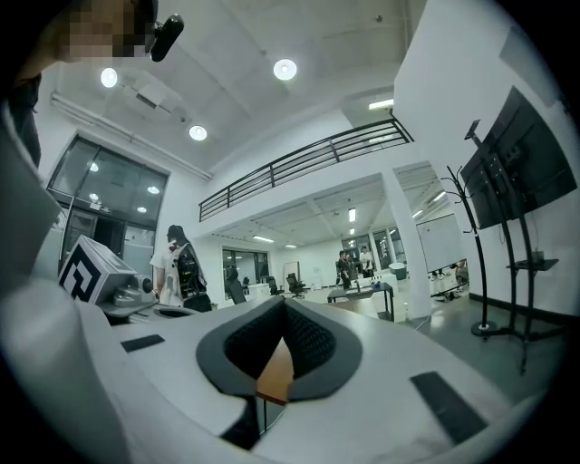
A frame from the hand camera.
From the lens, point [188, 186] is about 4.1 meters away.
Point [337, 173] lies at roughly 2.2 meters from the camera.
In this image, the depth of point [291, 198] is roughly 2.6 meters.
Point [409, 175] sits 2.4 meters from the camera.
